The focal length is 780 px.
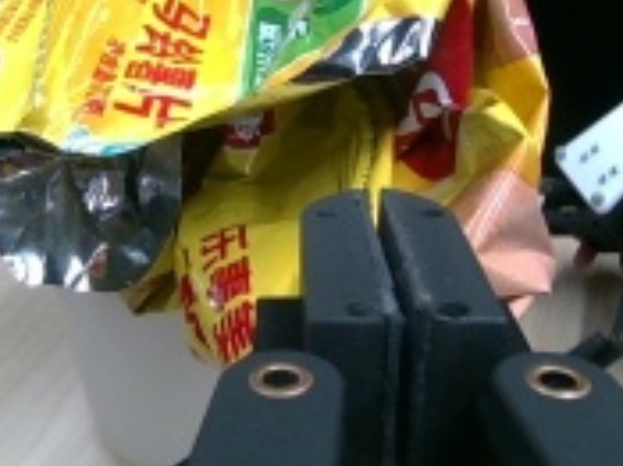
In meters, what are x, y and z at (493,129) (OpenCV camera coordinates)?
(0.032, -0.018, 0.137)

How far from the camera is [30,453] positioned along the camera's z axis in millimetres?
416

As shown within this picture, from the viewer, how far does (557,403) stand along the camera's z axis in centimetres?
6.9

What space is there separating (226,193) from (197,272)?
1.6 centimetres

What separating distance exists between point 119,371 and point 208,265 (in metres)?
0.23

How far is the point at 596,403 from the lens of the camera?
0.225ft

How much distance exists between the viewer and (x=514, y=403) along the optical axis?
69 millimetres

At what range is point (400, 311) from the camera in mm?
84

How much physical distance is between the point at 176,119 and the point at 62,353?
14.88 inches

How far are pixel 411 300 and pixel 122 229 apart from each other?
0.249 ft

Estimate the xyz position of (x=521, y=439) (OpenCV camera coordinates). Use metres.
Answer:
(0.018, 0.018, 0.067)

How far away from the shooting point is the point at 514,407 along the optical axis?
69 millimetres

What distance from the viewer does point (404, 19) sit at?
0.11 metres

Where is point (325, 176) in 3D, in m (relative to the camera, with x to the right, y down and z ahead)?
(0.003, -0.010, 0.140)

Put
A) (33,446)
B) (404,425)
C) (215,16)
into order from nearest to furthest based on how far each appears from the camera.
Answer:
1. (404,425)
2. (215,16)
3. (33,446)

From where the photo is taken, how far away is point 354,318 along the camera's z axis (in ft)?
0.26

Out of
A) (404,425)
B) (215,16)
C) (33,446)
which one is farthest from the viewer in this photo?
(33,446)

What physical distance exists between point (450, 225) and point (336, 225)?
0.047 feet

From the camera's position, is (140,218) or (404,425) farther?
(140,218)

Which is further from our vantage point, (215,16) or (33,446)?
(33,446)

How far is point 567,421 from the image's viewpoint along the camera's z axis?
0.218 feet

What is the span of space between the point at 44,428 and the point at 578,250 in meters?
0.35

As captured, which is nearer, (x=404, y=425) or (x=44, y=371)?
(x=404, y=425)
